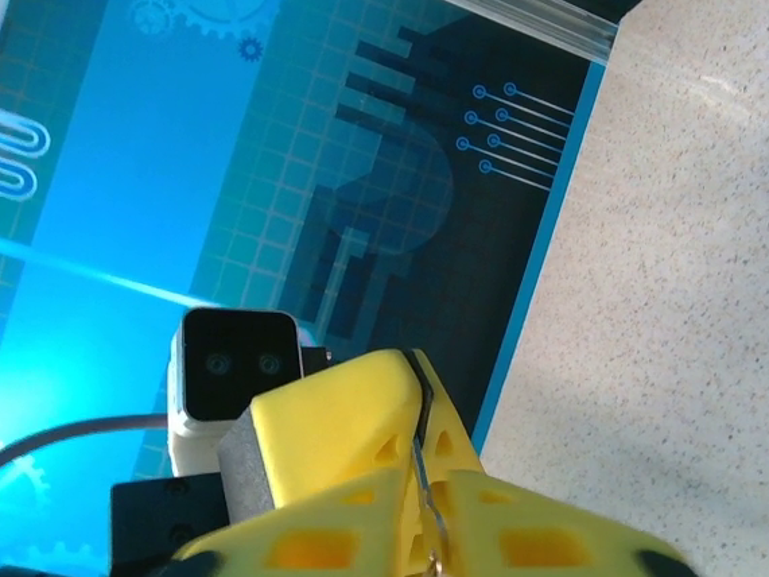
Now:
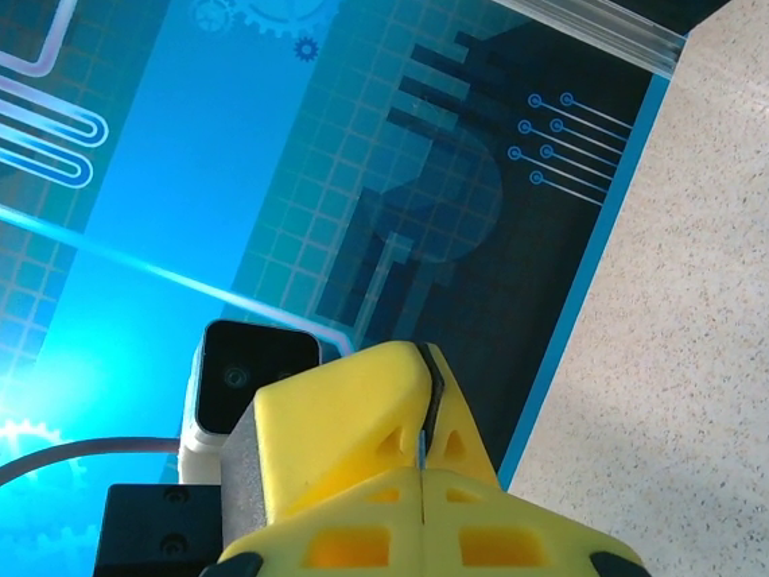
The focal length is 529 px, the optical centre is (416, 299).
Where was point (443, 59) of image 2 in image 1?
[388, 55]
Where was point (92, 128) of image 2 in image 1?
[32, 137]
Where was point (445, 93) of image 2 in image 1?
[391, 88]
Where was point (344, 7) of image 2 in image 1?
[285, 6]
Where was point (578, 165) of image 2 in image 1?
[524, 152]
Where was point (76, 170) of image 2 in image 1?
[18, 181]
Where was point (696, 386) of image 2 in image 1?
[639, 353]
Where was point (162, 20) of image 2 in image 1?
[99, 25]
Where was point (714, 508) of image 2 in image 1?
[658, 464]
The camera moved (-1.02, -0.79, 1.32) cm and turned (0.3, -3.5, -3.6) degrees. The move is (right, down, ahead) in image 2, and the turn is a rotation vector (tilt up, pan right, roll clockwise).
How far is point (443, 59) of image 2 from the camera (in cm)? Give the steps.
Same point in image 1: (388, 55)
Lens distortion: small
Corrected for the turn = (388, 55) rotated by (-0.3, 3.5, 3.6) degrees = (436, 58)
Shift in x = 436 − 443 = -7 px, too small to triangulate
Estimated depth ≈ 67.4 cm
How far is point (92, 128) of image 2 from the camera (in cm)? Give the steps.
Same point in image 1: (32, 137)
Lens distortion: small
Corrected for the turn = (32, 137) rotated by (-0.3, 3.5, 3.6) degrees = (90, 125)
Shift in y = 125 − 128 = -3 px, too small to triangulate
Estimated depth ≈ 63.8 cm
